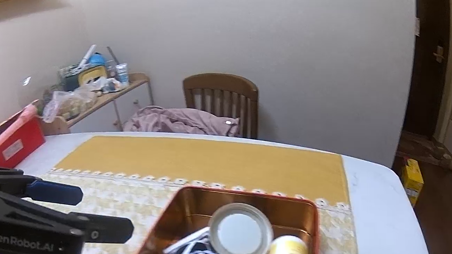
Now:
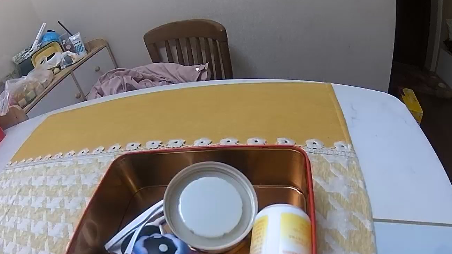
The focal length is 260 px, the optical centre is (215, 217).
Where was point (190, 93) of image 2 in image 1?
[225, 146]
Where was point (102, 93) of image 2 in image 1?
[139, 126]
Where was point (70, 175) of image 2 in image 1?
[122, 193]
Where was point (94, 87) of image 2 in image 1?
[131, 118]
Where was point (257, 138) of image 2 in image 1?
[280, 192]
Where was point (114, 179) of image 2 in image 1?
[175, 204]
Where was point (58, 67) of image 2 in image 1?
[101, 90]
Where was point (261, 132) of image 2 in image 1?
[280, 187]
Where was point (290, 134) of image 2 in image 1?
[304, 192]
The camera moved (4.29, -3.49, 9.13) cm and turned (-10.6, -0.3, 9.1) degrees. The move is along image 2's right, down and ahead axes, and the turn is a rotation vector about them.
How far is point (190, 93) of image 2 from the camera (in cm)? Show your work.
In image 1: (225, 146)
Lens distortion: too large to triangulate
Depth by eye ≈ 41.3 cm
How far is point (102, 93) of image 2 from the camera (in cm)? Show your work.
In image 1: (139, 126)
Lens distortion: too large to triangulate
Depth by eye ≈ 84.0 cm
